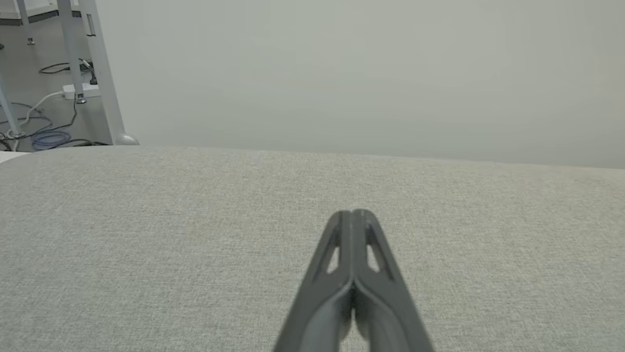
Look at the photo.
The distance between the lens and the point at (33, 68) is one hundred eighty-nine centimetres.
The distance between the lens and the point at (63, 99) is one hundred fifty-nine centimetres.
The distance between the lens and the point at (108, 56) is sixty-nine centimetres.
The distance between the lens and the point at (479, 201) is thirty-eight centimetres.
The distance between the lens and the point at (374, 170) is forty-four centimetres.
The distance between the lens and the point at (330, 151) is seventy-four centimetres.
In camera coordinates, the point at (215, 63) has a depth of sixty-eight centimetres.
Measured point to point, the point at (330, 151) and the point at (479, 201) are thirty-nine centimetres apart.
